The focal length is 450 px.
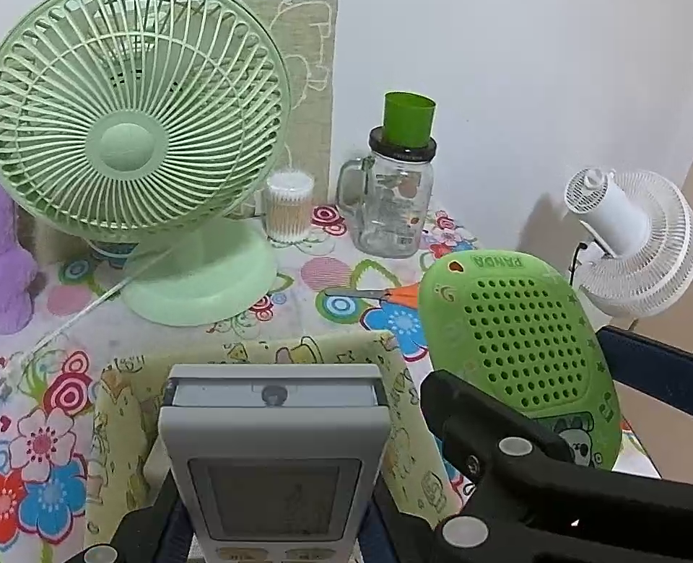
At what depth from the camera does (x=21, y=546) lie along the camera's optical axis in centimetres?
22.2

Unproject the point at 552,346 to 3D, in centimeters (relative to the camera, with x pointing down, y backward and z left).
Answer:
(1.9, -14.1, -7.2)

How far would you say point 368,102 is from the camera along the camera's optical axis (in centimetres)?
55.1

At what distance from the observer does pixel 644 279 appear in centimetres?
64.5

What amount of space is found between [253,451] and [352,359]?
0.226 metres

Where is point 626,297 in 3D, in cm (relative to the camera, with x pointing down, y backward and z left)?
(0.4, -67.2, -49.6)

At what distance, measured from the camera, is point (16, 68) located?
194 mm

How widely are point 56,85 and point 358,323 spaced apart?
1.106ft

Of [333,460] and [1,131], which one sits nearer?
[333,460]

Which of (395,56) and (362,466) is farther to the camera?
(395,56)

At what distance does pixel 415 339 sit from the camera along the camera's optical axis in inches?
17.00

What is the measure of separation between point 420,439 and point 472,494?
0.180 metres

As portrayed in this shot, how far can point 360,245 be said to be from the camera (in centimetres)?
52.6

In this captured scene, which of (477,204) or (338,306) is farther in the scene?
(477,204)

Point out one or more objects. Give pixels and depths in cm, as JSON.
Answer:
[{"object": "case", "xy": [513, 338], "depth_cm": 13.9}, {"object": "yellow fabric box", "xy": [116, 432], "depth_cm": 23.4}, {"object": "grey remote control", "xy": [275, 468], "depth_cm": 8.2}]

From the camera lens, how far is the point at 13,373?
13.39 inches

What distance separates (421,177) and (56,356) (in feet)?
1.376

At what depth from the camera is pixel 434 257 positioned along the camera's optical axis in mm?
543
